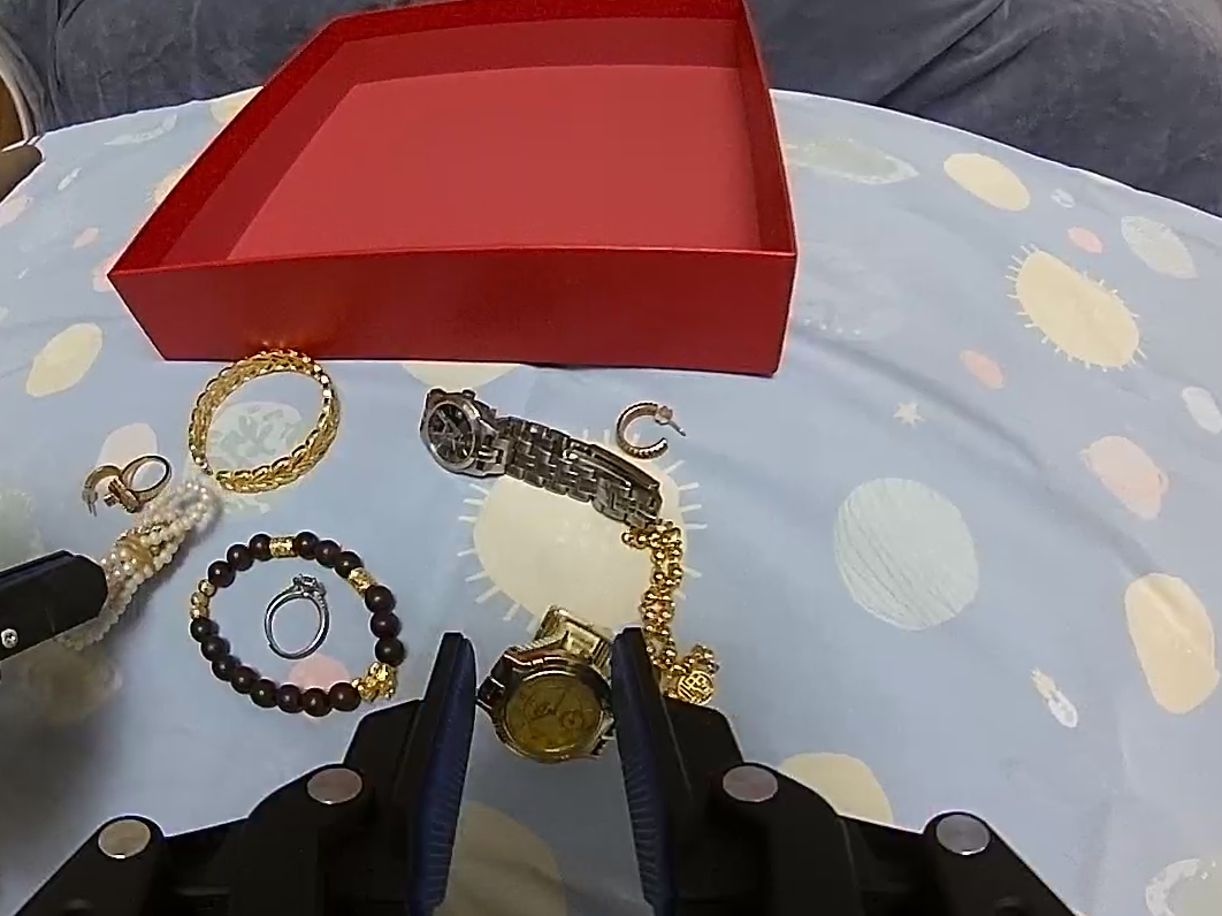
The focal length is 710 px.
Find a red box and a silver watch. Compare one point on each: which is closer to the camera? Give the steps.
Red box: at (510, 178), depth ≈ 30.0 cm
Silver watch: at (478, 443), depth ≈ 20.9 cm
Comparison: 20.9 < 30.0
Answer: silver watch
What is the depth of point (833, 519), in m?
0.191
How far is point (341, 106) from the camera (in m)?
0.371
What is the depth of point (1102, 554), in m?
0.169
